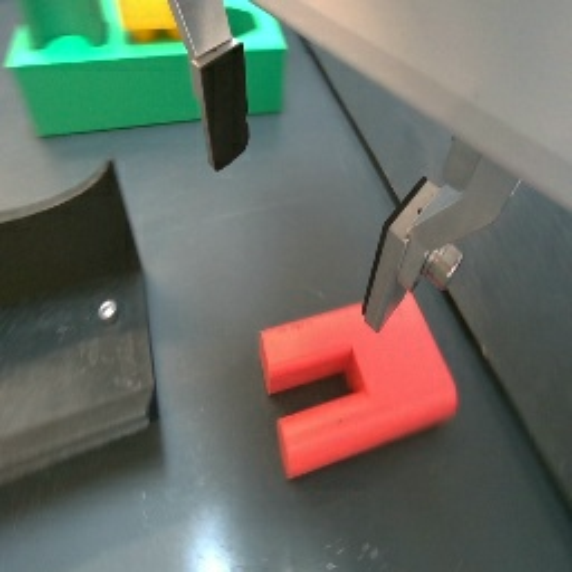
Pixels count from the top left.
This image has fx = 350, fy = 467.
far object the surface at (137, 18) vs the dark floor seen at (325, 392) = The surface at (137, 18).
the surface at (360, 166) depth value = 321 mm.
the surface at (159, 289) observed depth = 242 mm.
distance from camera to the surface at (130, 197) = 283 mm.
distance from camera to the surface at (271, 372) = 194 mm.
